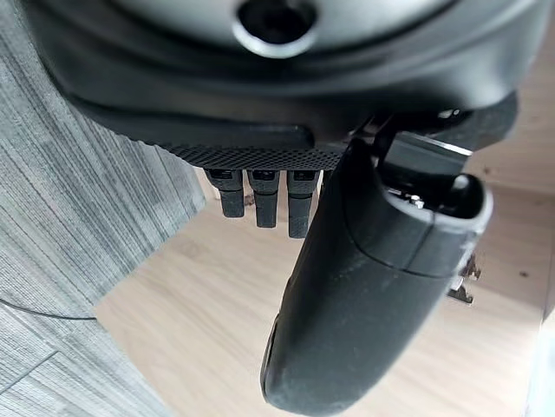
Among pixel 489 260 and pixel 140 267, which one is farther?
pixel 140 267

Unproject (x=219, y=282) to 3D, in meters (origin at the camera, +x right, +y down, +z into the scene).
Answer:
(-0.139, 0.129, 0.524)

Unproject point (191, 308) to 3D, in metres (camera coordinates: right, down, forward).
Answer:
(-0.187, 0.173, 0.502)

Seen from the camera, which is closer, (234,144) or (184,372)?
(234,144)

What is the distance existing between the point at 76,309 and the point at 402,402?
73.4 centimetres

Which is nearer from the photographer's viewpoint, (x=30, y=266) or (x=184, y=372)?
(x=184, y=372)

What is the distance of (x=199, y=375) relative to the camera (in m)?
0.417

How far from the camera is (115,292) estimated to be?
0.597m

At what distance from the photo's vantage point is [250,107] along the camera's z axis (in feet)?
0.168

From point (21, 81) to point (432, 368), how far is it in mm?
816

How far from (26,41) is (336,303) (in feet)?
2.327

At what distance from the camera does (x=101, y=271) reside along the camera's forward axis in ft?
2.185

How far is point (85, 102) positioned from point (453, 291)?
0.470m

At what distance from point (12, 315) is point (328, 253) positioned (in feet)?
2.568

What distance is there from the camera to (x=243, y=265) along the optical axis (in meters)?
0.538

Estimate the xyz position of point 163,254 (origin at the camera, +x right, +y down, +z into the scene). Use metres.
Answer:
(-0.299, 0.088, 0.627)

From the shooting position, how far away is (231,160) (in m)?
0.095

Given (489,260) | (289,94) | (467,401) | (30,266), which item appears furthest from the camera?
(30,266)

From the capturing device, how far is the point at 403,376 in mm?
345

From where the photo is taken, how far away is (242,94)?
1.92 inches

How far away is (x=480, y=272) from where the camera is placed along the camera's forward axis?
0.408 metres

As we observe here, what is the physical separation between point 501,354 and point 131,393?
93.3 cm

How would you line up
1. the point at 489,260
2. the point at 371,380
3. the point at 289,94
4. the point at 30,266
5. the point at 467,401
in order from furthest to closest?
1. the point at 30,266
2. the point at 489,260
3. the point at 467,401
4. the point at 371,380
5. the point at 289,94
